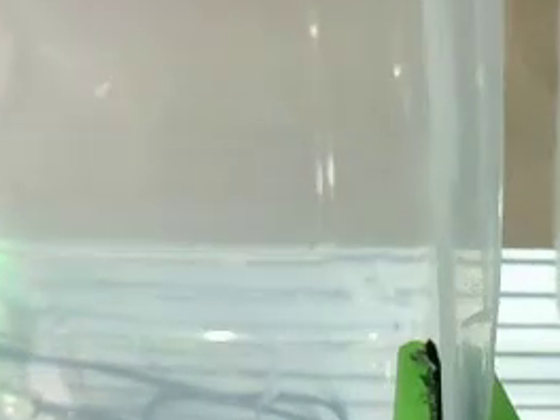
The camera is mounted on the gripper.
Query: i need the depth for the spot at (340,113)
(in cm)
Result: 29.9 cm
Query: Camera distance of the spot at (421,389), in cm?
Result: 13.2 cm
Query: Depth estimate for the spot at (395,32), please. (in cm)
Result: 27.8 cm
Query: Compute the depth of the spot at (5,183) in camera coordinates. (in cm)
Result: 36.3 cm
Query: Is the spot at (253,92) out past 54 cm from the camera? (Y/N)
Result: N
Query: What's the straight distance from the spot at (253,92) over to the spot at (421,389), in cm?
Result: 19.0 cm
